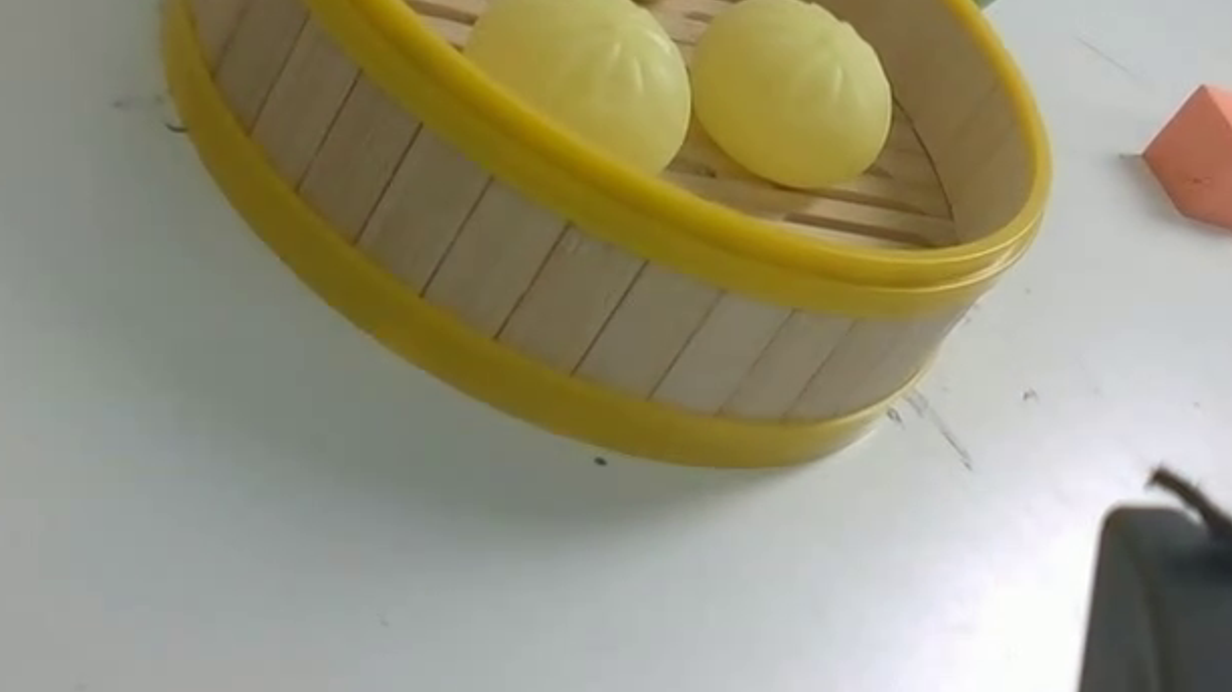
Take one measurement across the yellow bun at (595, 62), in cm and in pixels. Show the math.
Actual size: about 5.1 cm
Endpoints: (496, 0), (687, 120)
Size in pixels = sqrt((687 - 496)^2 + (120 - 0)^2) = 226 px
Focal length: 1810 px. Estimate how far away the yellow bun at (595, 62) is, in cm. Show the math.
Depth = focal length * actual size / size in pixels = 1810 * 5.1 / 226 = 40.8 cm
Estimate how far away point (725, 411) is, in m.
0.400
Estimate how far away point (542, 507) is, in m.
0.376
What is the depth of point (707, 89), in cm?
45.2
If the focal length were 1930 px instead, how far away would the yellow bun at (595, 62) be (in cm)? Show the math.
Depth = focal length * actual size / size in pixels = 1930 * 5.1 / 226 = 43.6 cm
